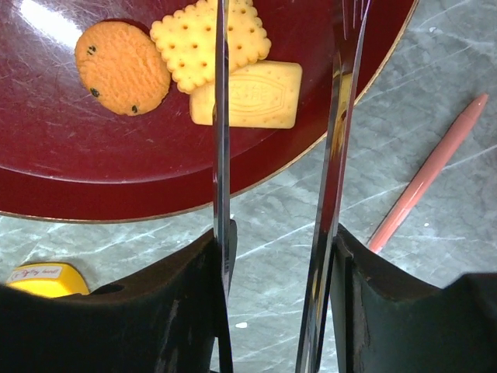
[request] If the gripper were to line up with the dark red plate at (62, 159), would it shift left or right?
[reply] left
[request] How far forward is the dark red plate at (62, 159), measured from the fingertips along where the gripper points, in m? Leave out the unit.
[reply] 0.047
